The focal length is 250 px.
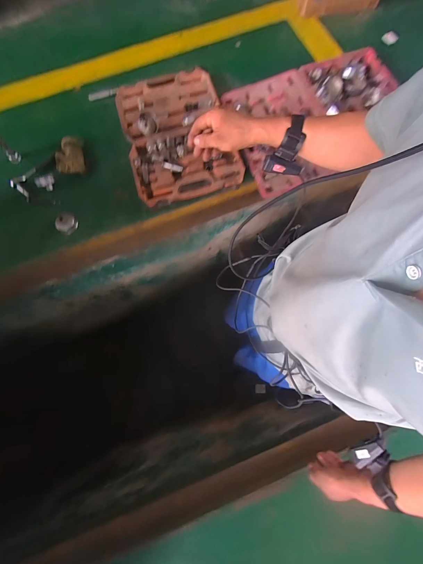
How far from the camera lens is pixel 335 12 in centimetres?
115.3

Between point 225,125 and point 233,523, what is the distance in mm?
990

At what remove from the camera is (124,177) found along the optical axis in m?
1.002

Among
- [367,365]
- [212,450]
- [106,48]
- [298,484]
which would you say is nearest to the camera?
[367,365]

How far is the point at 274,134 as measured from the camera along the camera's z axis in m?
0.451

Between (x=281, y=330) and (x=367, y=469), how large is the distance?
28.6cm

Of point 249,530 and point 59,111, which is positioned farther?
point 59,111

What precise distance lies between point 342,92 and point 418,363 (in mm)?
1160

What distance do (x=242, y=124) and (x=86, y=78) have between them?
3.731 ft

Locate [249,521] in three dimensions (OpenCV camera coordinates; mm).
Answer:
(108, 679, 717)

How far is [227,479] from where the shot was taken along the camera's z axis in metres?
0.769

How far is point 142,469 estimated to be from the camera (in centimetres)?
110.0

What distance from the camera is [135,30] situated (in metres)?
1.288

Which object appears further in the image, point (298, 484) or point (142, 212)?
point (142, 212)

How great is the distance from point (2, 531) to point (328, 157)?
161.8 centimetres

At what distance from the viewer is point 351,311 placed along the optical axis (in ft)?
0.948

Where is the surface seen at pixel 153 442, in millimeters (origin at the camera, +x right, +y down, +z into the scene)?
(-320, 890, 1401)

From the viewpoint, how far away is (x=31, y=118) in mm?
984

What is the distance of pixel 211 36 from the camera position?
1.234 metres

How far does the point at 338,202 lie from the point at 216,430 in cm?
120.3

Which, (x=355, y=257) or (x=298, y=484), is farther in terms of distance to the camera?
(x=298, y=484)

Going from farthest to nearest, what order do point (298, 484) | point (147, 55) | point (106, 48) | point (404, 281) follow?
point (106, 48)
point (147, 55)
point (298, 484)
point (404, 281)

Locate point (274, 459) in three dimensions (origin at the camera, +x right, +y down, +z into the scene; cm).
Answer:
(19.3, 54.0, 77.1)
